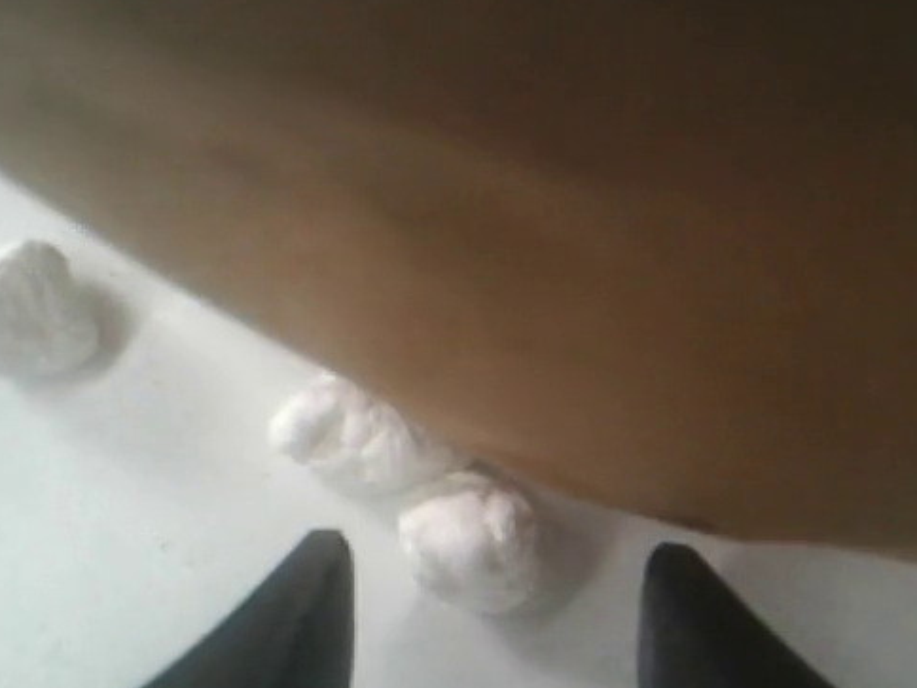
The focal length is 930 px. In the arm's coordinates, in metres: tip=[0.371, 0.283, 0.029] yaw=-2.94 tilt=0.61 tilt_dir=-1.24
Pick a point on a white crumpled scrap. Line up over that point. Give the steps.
White crumpled scrap: at (470, 541)
Where the gripper would land: (502, 603)
Error right in the picture ~ -0.004 m
Error up in the picture ~ 0.008 m
Picture right, in the arm's axes = (cos(yaw), sin(yaw)) = (cos(-2.94), sin(-2.94)) = (-0.980, -0.200)
Picture up, in the arm's axes = (-sin(yaw), cos(yaw)) = (0.200, -0.980)
Move = error right * picture right + error up * picture up = -0.004 * (-0.980, -0.200) + 0.008 * (0.200, -0.980) = (0.006, -0.007) m
Goal = tip + move = (0.371, 0.283) + (0.006, -0.007) = (0.377, 0.276) m
Length of the move = sqrt(0.006**2 + (-0.007)**2) = 0.009 m
Already lined up (within 0.02 m)? 0.009 < 0.02, so yes
